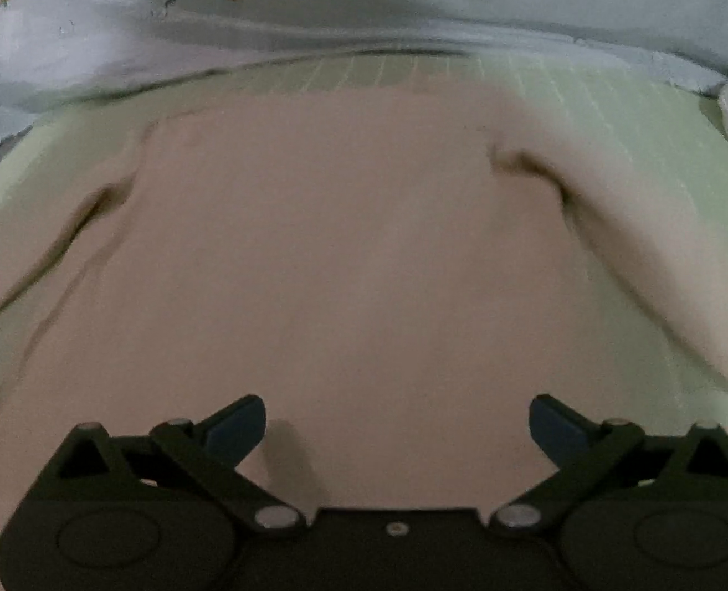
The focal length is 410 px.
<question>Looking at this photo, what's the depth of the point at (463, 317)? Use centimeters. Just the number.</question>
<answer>19.4</answer>
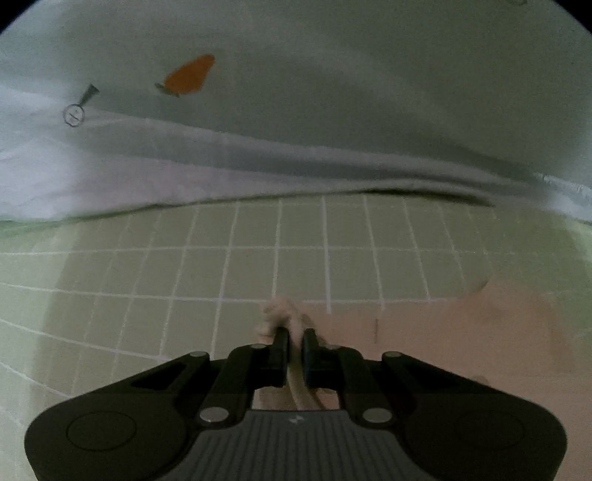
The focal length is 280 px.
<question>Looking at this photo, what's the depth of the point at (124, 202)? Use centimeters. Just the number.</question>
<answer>24.1</answer>
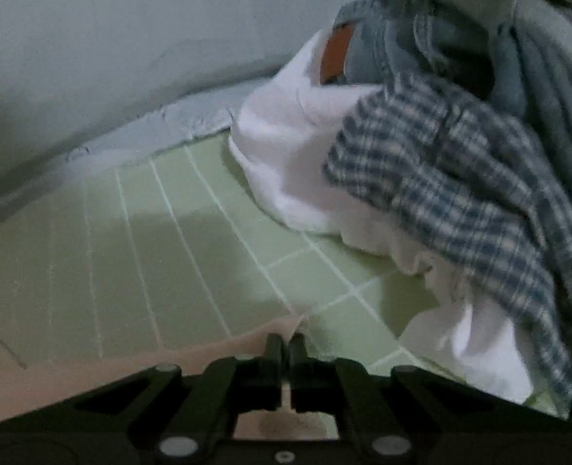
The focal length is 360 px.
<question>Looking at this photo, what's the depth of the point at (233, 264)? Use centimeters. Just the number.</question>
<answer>23.4</answer>
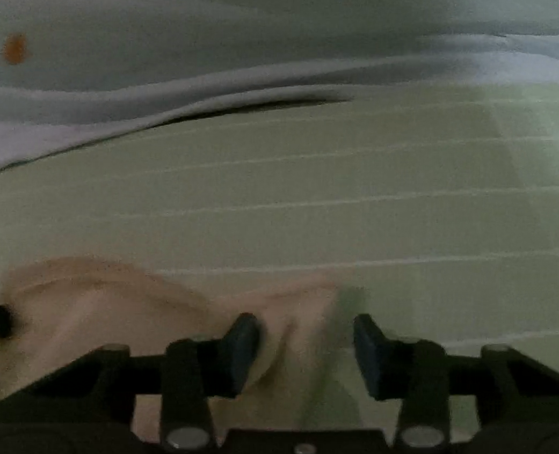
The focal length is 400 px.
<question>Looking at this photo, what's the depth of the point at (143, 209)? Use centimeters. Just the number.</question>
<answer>25.1</answer>
